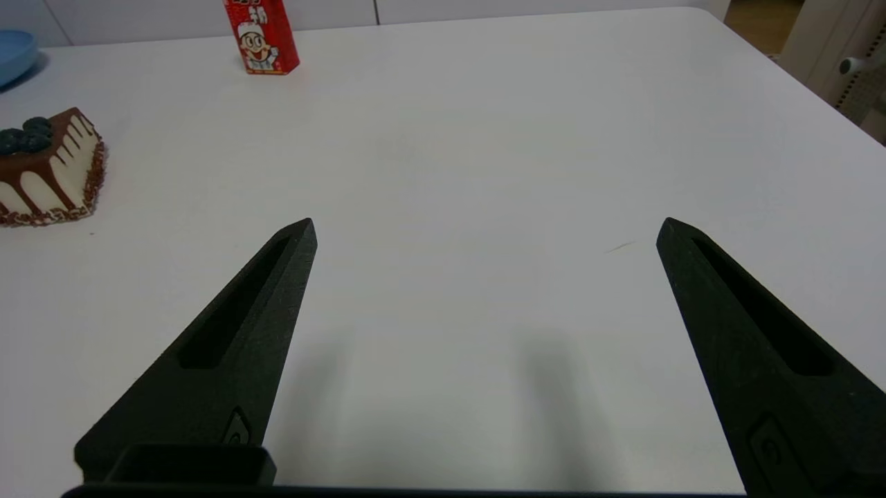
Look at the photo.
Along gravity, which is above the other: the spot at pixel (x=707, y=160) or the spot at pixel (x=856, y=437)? The spot at pixel (x=856, y=437)
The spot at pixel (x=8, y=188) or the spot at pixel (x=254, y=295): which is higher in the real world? The spot at pixel (x=254, y=295)
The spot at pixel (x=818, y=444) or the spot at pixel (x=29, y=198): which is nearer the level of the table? The spot at pixel (x=29, y=198)
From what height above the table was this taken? 7.2 in
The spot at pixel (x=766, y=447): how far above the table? 4.2 in
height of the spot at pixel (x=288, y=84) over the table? 0.0 in
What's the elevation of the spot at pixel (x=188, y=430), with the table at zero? 4.9 in
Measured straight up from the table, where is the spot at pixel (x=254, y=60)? 0.7 in
